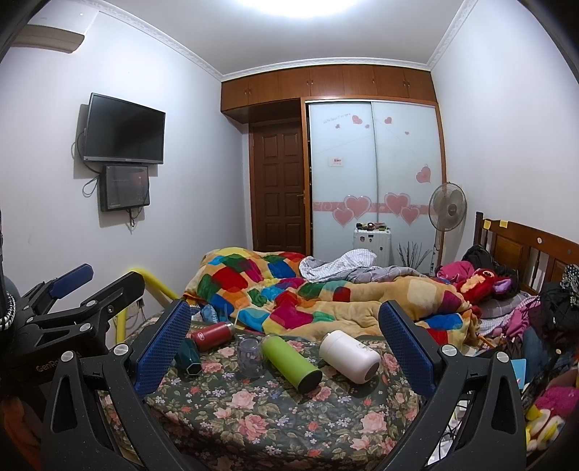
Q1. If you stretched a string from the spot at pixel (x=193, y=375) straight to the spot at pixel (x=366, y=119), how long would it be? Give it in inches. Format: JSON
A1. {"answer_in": 97.2}

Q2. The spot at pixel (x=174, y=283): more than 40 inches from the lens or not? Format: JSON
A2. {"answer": true}

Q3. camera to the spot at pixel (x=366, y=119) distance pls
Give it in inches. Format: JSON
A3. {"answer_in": 78.2}

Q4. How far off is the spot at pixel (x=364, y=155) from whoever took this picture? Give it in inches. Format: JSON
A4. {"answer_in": 81.9}

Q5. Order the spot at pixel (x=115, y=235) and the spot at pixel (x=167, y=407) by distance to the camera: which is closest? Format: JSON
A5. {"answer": "spot at pixel (x=167, y=407)"}

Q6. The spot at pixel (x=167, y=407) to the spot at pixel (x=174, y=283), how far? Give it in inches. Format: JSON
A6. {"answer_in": 62.3}

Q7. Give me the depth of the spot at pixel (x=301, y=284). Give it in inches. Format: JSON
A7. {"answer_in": 43.2}

